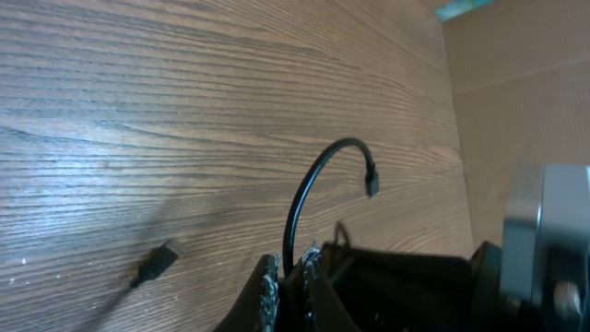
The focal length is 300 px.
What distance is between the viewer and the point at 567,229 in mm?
88

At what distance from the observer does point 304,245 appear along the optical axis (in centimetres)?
33.9

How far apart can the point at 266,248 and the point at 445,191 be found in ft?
1.809

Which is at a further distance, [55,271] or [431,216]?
[431,216]

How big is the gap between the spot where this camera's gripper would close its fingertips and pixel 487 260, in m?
0.109

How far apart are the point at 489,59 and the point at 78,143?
92.4cm

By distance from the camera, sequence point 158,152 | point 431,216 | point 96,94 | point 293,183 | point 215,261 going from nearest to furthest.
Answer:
1. point 96,94
2. point 158,152
3. point 215,261
4. point 293,183
5. point 431,216

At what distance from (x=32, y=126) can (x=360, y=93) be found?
40.0 cm

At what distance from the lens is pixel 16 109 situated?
6.90 inches

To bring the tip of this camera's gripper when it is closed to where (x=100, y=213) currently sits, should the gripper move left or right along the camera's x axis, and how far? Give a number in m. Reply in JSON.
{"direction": "left", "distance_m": 0.130}

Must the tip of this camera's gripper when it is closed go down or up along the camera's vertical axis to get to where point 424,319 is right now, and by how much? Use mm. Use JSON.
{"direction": "down", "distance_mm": 31}

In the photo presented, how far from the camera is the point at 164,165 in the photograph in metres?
0.235

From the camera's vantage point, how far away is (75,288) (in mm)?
185

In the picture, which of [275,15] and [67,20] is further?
[275,15]

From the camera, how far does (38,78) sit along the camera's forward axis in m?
0.184

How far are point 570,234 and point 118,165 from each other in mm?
241

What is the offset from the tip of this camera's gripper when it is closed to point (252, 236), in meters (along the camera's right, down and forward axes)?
(-0.041, 0.033, 0.193)

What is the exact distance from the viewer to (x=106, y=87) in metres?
0.211

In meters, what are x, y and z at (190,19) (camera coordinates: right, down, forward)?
(-0.094, -0.131, 0.266)

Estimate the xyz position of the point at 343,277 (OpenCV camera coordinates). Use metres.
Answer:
(0.025, 0.057, 0.155)

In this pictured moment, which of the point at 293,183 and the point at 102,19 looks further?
the point at 293,183

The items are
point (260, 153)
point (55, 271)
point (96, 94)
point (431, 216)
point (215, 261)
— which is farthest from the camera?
point (431, 216)

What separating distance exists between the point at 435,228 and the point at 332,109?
38.9 cm

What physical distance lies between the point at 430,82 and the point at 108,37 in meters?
0.694

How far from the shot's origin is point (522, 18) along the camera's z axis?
737 millimetres

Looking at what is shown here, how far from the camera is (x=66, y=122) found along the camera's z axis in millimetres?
192

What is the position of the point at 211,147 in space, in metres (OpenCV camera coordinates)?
(-0.075, -0.018, 0.268)
